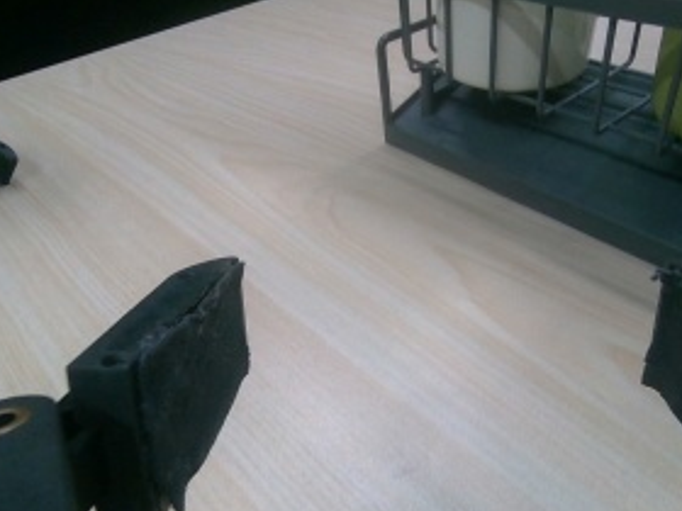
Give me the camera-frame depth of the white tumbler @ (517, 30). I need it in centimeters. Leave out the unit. 22.1
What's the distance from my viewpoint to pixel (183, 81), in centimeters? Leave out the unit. 43.4
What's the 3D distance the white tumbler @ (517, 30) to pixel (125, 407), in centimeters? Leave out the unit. 21.9
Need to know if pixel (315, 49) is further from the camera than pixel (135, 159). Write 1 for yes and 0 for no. 1
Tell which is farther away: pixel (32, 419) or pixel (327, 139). pixel (327, 139)
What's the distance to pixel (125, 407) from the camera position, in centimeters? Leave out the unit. 6.7
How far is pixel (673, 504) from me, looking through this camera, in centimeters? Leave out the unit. 13.9
